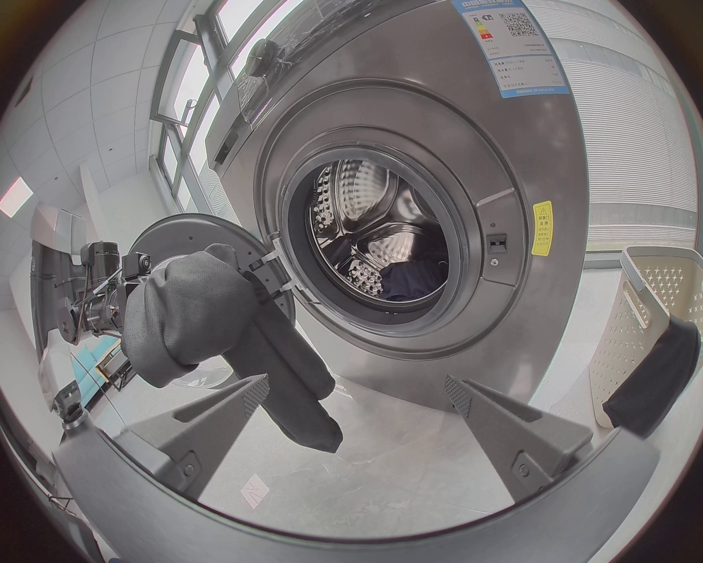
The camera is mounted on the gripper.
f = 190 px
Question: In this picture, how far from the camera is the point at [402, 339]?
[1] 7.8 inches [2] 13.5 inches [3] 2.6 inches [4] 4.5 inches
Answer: 2

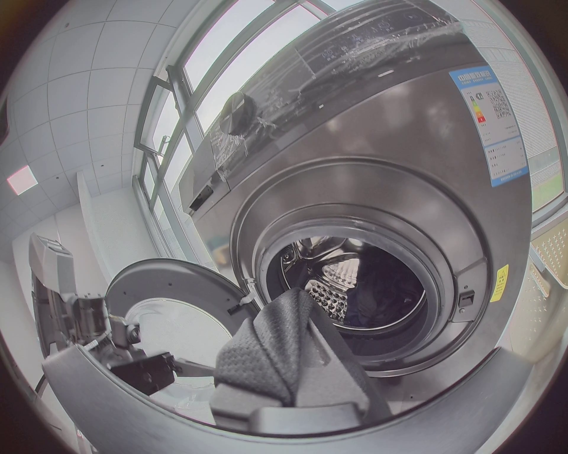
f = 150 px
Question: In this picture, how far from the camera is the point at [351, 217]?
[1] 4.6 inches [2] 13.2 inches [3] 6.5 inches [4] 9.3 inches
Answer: 3

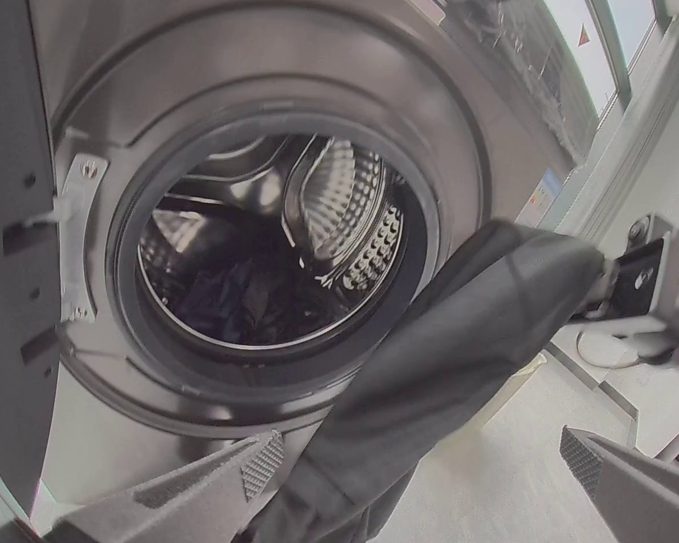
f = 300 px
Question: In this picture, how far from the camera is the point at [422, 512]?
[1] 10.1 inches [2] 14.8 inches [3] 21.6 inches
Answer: 3

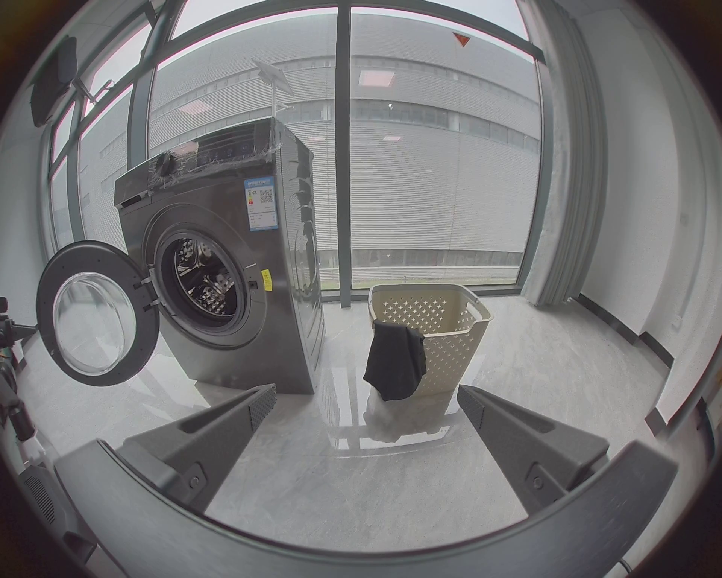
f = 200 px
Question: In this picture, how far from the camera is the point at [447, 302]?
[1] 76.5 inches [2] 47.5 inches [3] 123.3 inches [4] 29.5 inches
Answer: 4

